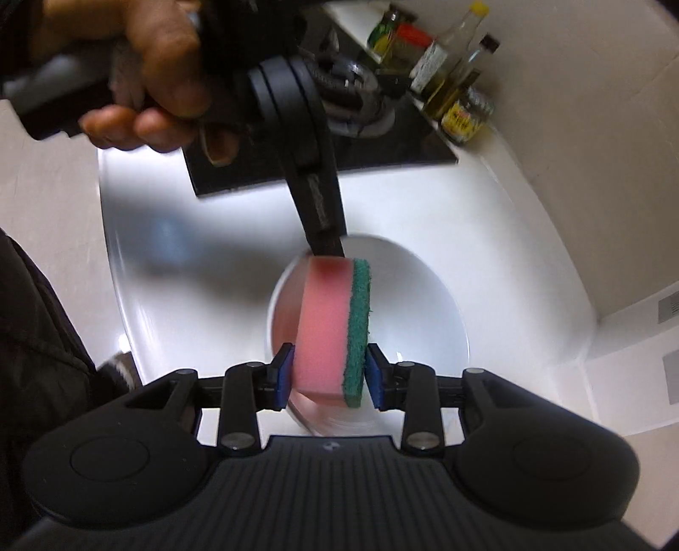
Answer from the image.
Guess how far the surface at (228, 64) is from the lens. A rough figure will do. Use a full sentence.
From where the picture was taken, the surface at (228, 64) is about 4 inches away.

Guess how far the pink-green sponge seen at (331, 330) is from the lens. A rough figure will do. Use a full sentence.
From where the picture was taken, the pink-green sponge seen at (331, 330) is about 5 inches away.

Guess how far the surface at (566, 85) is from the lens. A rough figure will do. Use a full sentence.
From where the picture was taken, the surface at (566, 85) is about 13 inches away.

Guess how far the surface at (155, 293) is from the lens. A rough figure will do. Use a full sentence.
From where the picture was taken, the surface at (155, 293) is about 9 inches away.

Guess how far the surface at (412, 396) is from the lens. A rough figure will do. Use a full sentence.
From where the picture was taken, the surface at (412, 396) is about 3 inches away.

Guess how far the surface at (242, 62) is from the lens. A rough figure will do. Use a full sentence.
From where the picture was taken, the surface at (242, 62) is about 4 inches away.

